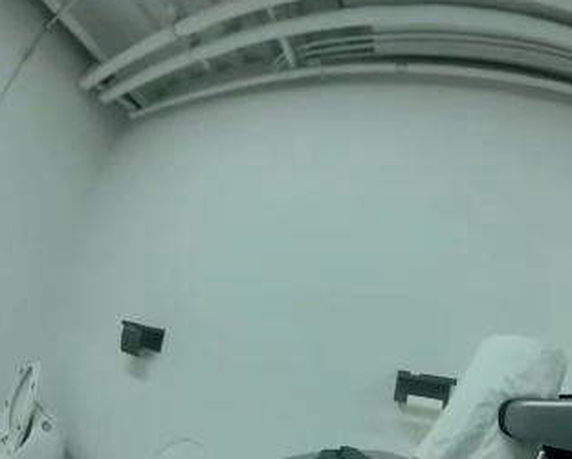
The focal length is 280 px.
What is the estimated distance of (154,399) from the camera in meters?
0.964

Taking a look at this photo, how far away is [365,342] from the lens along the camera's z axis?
0.798m

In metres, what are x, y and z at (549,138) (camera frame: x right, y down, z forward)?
(1.115, -0.489, 0.938)

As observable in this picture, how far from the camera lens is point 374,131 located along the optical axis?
1.226 m

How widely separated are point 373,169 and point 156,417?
1.349 meters

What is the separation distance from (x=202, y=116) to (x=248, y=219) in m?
0.940

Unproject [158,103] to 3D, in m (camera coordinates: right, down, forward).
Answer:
(-0.874, -0.893, 1.900)

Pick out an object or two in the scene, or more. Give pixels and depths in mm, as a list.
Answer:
- holder [424, 390]: 658 mm
- held roll [488, 404]: 130 mm

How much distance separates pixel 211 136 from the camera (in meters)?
1.611

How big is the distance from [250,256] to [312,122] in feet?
2.412

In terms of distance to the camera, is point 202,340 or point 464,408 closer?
point 464,408

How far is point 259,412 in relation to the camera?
2.619 ft

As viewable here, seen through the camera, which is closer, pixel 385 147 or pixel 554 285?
pixel 554 285

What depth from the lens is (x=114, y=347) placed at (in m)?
1.168

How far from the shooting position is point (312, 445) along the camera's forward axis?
68.6cm

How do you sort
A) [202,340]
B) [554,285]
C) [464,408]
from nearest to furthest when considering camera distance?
[464,408], [554,285], [202,340]

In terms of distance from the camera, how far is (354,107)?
1.345 meters

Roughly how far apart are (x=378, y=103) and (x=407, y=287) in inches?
36.71
